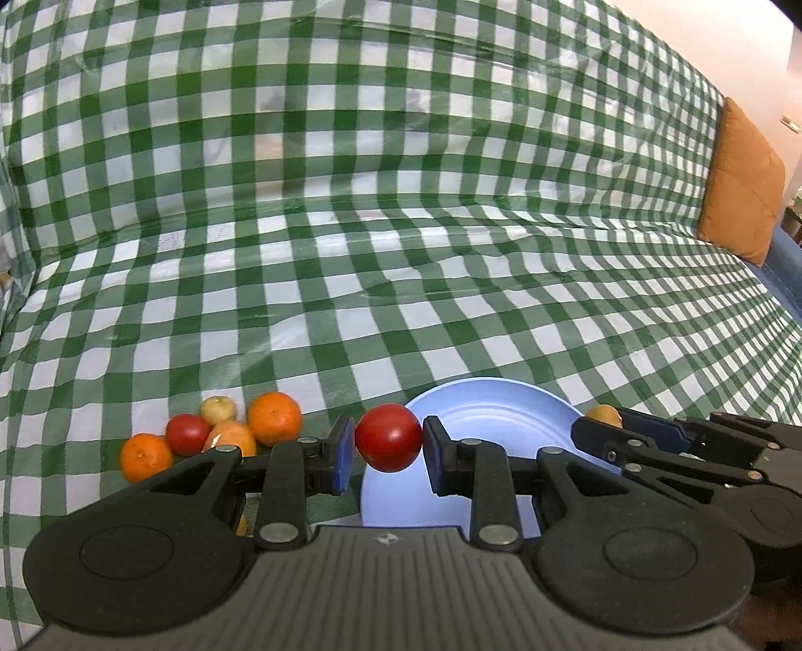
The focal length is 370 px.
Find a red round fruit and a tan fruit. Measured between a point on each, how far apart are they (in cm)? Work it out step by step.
Red round fruit: at (389, 437), depth ≈ 13.6 cm
Tan fruit: at (604, 414), depth ≈ 17.6 cm
Difference in the image plane ≈ 11.7 cm
Depth difference = 17.6 - 13.6 = 4.0 cm
Straight-line distance = sqrt(difference in the image plane^2 + depth difference^2) = sqrt(11.7^2 + 4.0^2) = 12.4 cm
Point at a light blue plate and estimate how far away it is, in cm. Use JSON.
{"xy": [507, 416], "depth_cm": 27.7}
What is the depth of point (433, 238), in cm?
42.5
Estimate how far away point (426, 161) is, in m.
0.454
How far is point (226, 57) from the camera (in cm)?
28.4
